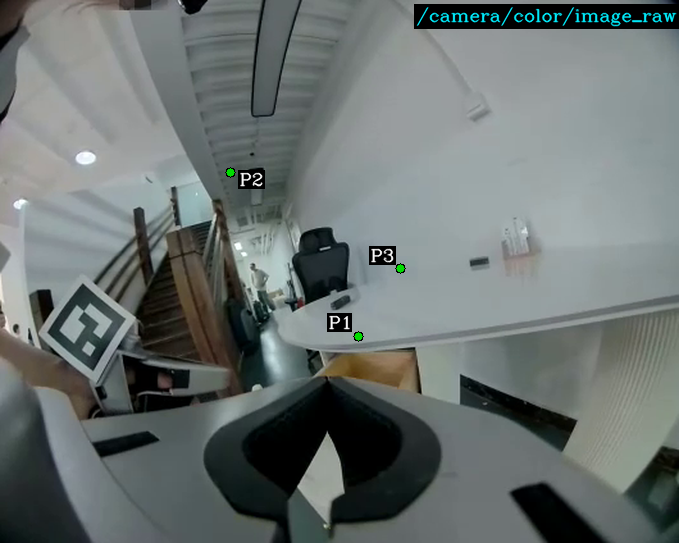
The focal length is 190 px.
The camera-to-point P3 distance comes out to one hundred twenty-three centimetres.
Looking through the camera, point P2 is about two hundred forty-seven centimetres away.
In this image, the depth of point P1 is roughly thirty centimetres.
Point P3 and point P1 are one hundred one centimetres apart.
